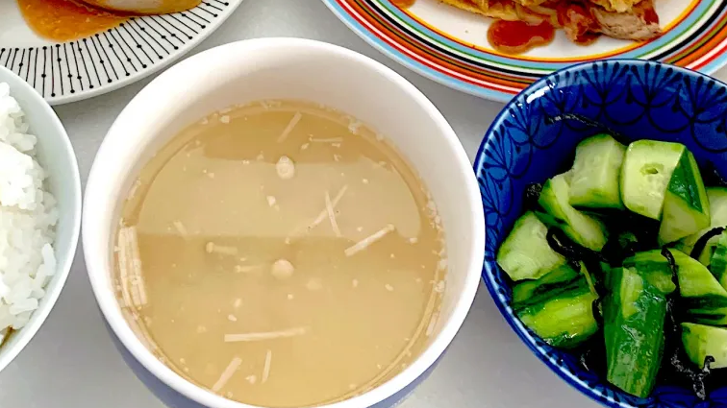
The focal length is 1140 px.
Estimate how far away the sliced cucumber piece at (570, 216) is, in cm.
37.4
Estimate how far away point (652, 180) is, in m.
0.369
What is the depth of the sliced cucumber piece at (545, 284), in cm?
36.2
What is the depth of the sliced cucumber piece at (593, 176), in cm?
37.7
